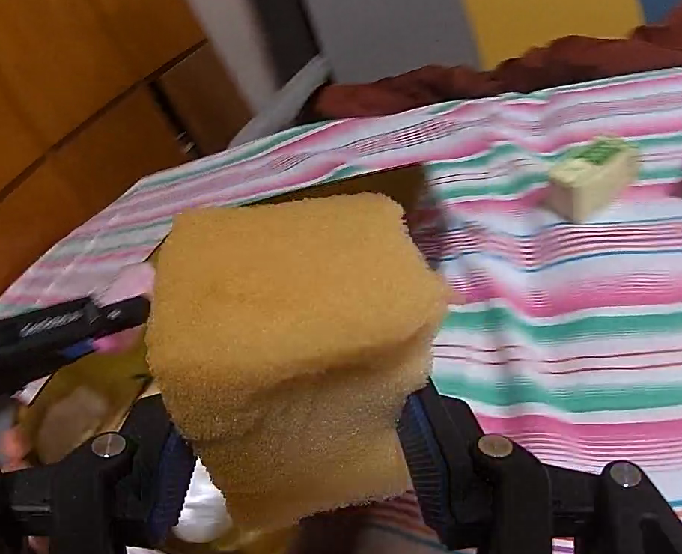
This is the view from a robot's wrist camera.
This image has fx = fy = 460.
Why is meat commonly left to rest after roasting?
Resting allows the juices to redistribute, so that the meat stays moist when it is carved.
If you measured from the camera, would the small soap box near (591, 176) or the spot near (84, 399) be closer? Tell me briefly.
The small soap box is closer to the camera.
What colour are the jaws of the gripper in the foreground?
Mainly black
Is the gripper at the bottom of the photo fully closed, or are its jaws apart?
The gripper is partly open, with its jaws apart around an object.
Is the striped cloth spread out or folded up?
Spread out
